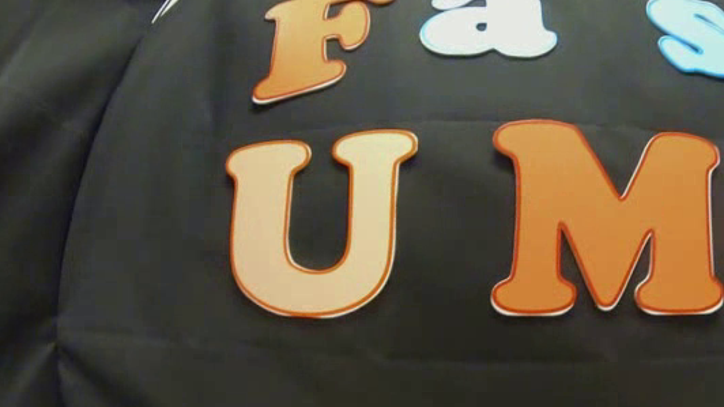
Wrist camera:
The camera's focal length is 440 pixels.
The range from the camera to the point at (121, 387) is 0.64 m.
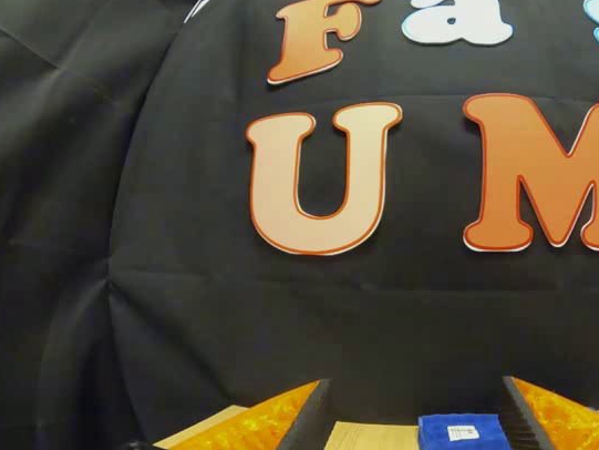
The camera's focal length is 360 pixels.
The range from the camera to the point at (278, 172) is 0.73 m.
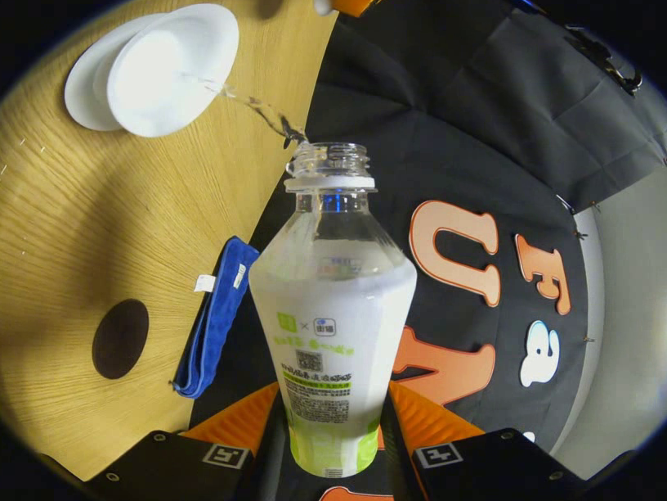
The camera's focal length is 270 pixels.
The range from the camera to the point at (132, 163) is 0.15 m.
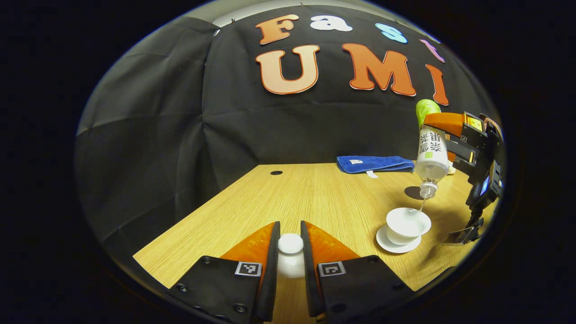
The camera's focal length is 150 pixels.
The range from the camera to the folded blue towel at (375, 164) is 0.60 m.
